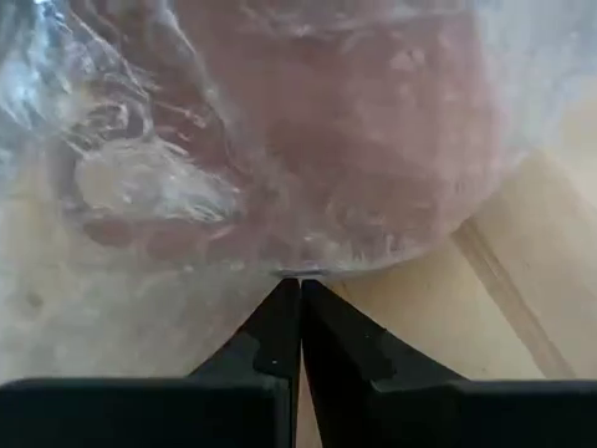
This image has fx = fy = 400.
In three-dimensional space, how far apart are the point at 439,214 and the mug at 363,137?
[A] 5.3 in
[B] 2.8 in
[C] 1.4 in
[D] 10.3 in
C
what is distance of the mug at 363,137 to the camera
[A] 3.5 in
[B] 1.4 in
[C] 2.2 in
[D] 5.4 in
D
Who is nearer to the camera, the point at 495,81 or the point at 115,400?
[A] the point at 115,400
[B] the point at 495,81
A
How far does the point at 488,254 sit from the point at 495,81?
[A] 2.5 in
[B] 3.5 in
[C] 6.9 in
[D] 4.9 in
A
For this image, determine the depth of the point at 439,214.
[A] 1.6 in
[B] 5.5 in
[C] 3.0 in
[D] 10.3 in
B
